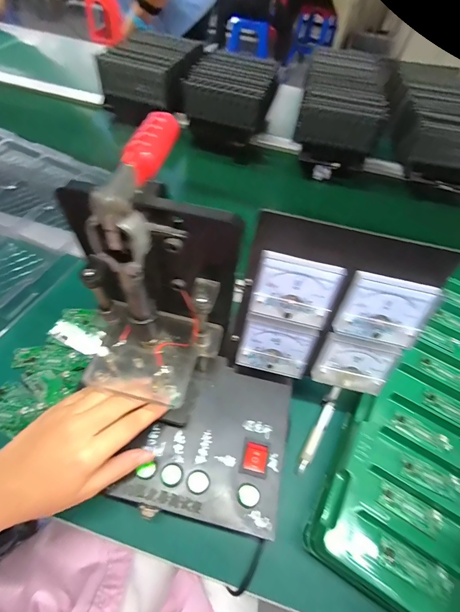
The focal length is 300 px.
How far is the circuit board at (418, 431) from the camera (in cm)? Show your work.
Edges: (392, 417), (453, 449)
Actual span: about 7.3 cm
Span in the image = sqrt((453 - 392)^2 + (449 - 417)^2) = 69 px
Depth = focal length * actual span / span in the image = 300 * 7.3 / 69 = 31.7 cm
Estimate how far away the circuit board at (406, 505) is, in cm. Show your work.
Edges: (380, 491), (442, 528)
Actual span: about 6.7 cm
Span in the image = sqrt((442 - 380)^2 + (528 - 491)^2) = 72 px
Depth = focal length * actual span / span in the image = 300 * 6.7 / 72 = 27.9 cm
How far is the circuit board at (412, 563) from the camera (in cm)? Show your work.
Edges: (378, 545), (452, 592)
Actual span: about 7.5 cm
Span in the image = sqrt((452 - 378)^2 + (592 - 545)^2) = 88 px
Depth = focal length * actual span / span in the image = 300 * 7.5 / 88 = 25.6 cm
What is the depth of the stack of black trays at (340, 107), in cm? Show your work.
Edges: (356, 50), (333, 163)
Actual span: about 26.9 cm
Span in the image = sqrt((356 - 333)^2 + (163 - 50)^2) = 115 px
Depth = focal length * actual span / span in the image = 300 * 26.9 / 115 = 70.2 cm
